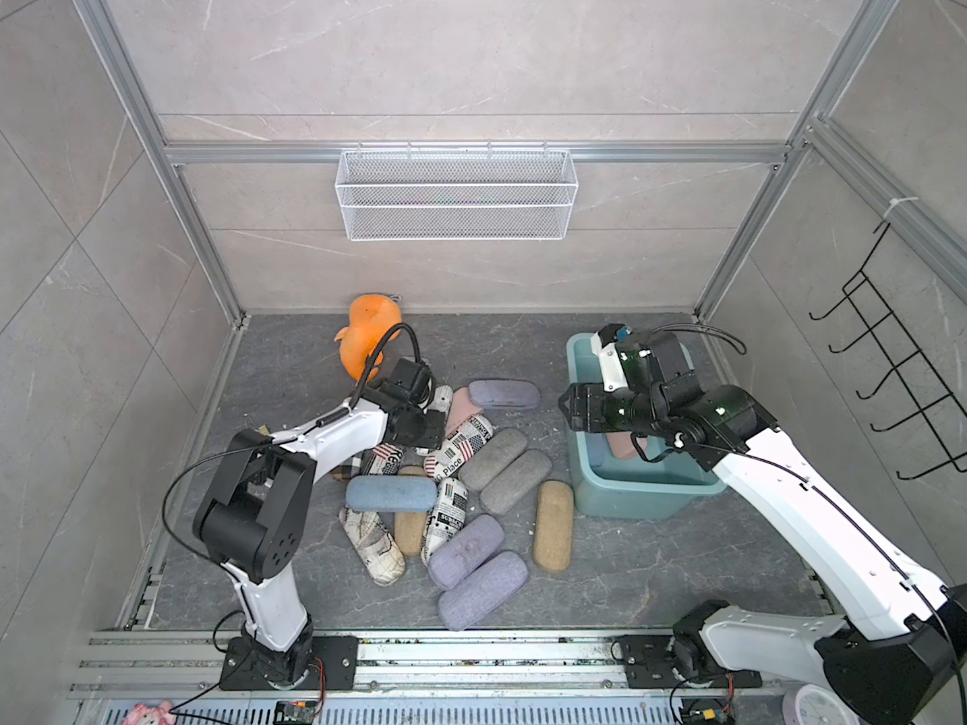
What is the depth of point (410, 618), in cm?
79.7
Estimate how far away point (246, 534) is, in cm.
48.3
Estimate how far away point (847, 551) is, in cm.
41.8
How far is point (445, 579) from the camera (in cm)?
77.0
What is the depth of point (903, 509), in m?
0.73
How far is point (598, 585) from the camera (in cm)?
82.8
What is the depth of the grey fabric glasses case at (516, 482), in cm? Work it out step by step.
Opposite edges: (485, 509), (547, 455)
True size ≈ 16.2 cm
Size in the image = √((547 − 485)² + (509 − 455)²) = 82 px
Focal length ≈ 490 px
Distance = focal length × true size ÷ size in the image = 490 × 16.2 ÷ 82 = 96.8 cm
